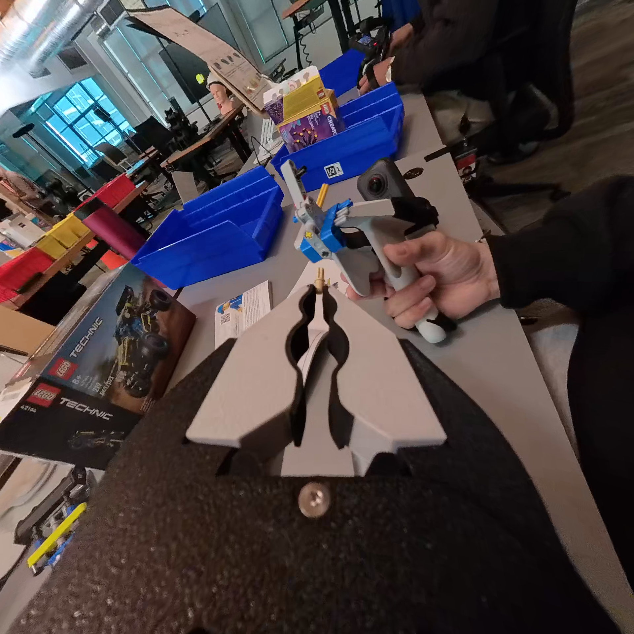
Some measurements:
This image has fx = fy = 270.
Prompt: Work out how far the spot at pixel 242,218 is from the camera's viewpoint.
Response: 664mm

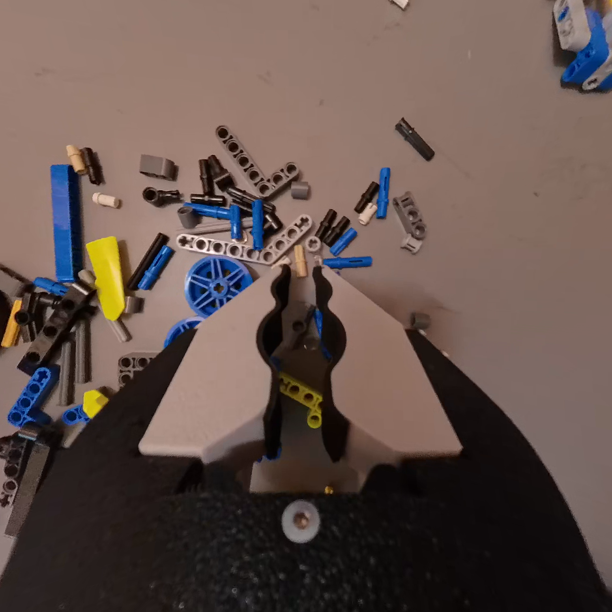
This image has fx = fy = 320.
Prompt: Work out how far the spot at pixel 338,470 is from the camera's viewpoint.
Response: 165mm

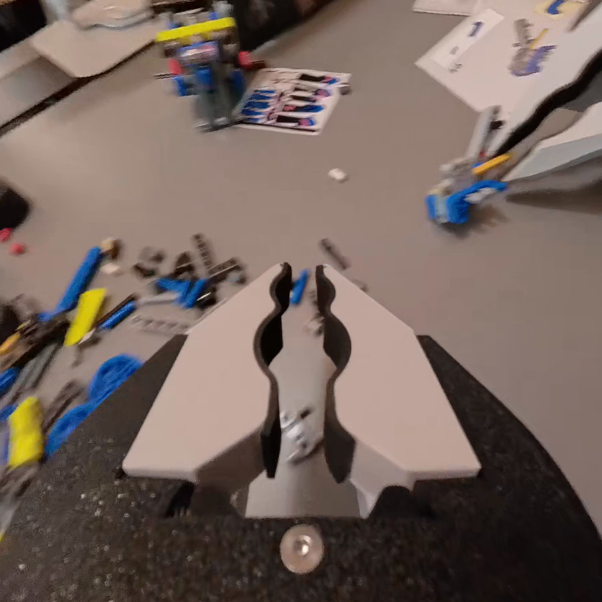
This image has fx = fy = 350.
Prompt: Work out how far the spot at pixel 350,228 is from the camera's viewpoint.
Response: 232mm

